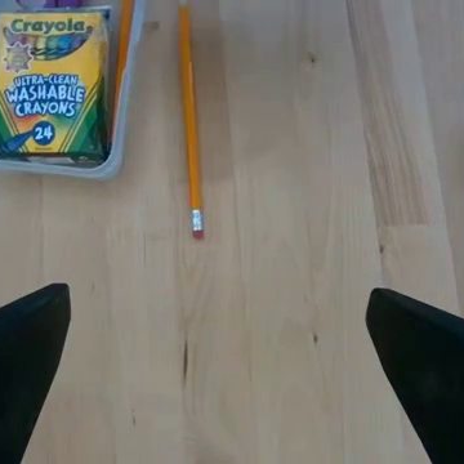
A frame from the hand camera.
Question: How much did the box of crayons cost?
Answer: The photo doesn't show a price, so I can't tell how much it cost.

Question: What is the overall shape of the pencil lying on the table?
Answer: Long, thin and straight

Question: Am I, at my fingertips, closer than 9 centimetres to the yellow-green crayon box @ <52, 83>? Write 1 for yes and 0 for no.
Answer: 0

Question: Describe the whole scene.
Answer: A light wooden surface fills most of the view, with a pencil lying on it near the top. In the upper left corner, a clear plastic container holds a yellow and green Crayola box. Two dark gripper fingers reach in from the left and right edges.

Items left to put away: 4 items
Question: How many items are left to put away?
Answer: There are 4 items left to put away.

